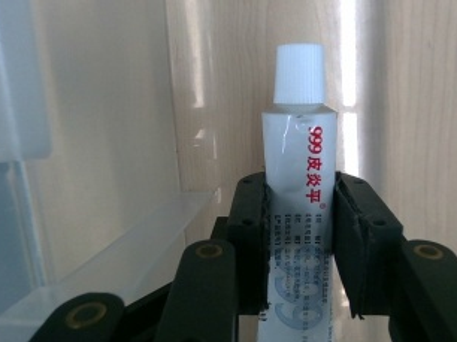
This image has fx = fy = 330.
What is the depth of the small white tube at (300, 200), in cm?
9.7
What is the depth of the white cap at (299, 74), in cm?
8.9
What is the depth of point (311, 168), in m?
0.091
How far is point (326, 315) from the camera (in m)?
0.099
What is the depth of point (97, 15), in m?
0.139
